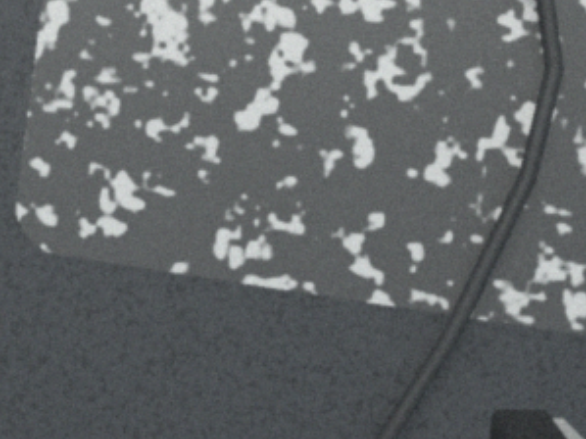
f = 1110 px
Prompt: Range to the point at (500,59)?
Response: 264 mm

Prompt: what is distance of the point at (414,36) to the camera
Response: 263 mm

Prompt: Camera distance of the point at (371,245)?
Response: 271 mm

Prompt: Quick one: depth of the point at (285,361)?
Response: 276 mm

